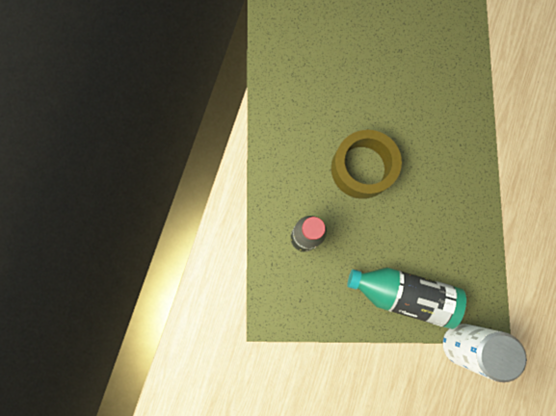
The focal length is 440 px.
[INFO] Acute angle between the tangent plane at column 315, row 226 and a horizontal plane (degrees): 0 deg
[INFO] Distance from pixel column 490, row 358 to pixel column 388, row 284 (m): 0.161 m
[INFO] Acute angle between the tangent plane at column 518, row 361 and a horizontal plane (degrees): 0 deg
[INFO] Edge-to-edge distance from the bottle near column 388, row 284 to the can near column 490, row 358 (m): 0.008 m
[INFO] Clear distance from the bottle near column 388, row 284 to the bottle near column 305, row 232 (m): 0.066 m
